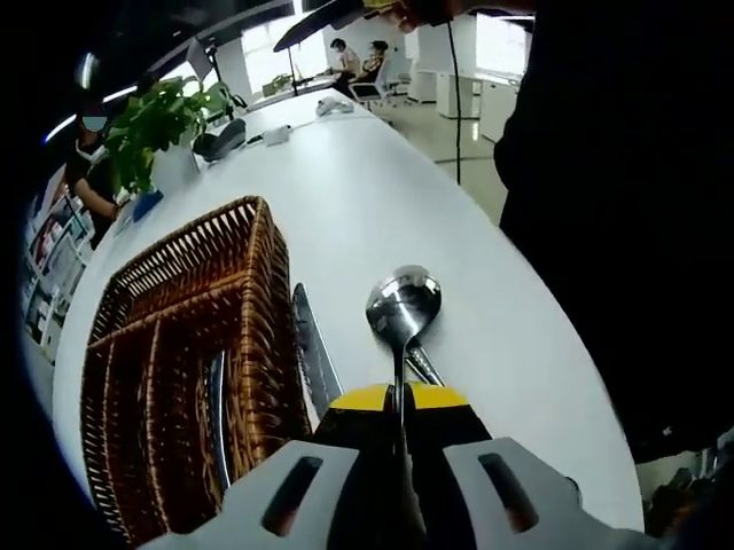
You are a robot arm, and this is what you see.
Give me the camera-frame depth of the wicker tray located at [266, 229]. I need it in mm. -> Approximately 152 millimetres.
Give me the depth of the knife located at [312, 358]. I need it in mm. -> Approximately 134 millimetres.
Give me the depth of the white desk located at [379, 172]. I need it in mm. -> Approximately 271 millimetres.
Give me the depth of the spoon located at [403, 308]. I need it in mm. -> Approximately 143 millimetres.
